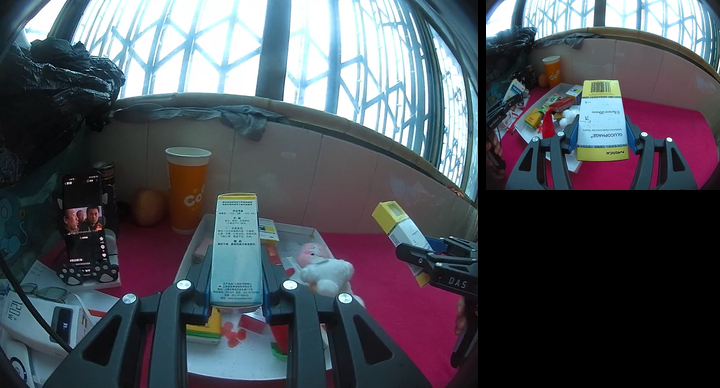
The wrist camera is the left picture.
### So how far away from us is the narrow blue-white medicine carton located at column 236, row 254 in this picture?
roughly 3.5 inches

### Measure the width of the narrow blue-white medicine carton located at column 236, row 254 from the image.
roughly 1.0 inches

